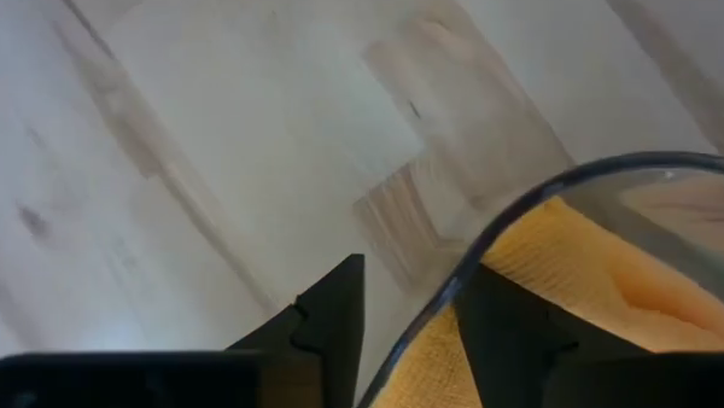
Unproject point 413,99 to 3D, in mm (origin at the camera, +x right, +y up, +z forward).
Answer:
(21, 42, 157)

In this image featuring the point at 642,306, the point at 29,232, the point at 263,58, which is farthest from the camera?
the point at 29,232

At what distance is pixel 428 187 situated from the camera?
159 millimetres

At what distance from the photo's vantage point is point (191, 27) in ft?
0.553

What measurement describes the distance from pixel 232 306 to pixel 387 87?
11.8 centimetres

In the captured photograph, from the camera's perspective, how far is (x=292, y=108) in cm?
16.5

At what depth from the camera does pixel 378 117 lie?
0.160 m

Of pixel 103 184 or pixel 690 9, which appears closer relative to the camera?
pixel 690 9

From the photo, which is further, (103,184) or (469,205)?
(103,184)

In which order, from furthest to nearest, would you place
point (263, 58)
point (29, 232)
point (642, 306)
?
point (29, 232) → point (263, 58) → point (642, 306)

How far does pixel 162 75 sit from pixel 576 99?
17.3 cm

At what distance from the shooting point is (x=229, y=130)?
0.559ft

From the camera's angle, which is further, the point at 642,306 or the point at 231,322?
the point at 231,322

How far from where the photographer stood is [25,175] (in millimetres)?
188

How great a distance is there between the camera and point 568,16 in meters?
0.145

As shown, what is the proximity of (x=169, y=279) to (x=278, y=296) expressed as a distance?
52mm

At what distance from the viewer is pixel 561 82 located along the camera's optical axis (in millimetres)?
147

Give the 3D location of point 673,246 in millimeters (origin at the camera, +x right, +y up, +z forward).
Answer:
(121, -17, 146)

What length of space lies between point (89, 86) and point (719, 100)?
0.260 meters

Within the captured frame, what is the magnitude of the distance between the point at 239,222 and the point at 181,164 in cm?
3.7

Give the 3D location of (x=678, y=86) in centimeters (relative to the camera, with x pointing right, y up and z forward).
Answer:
(11.9, 4.4, 14.1)

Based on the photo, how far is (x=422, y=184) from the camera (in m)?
0.160

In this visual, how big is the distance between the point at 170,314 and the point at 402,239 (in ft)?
0.374
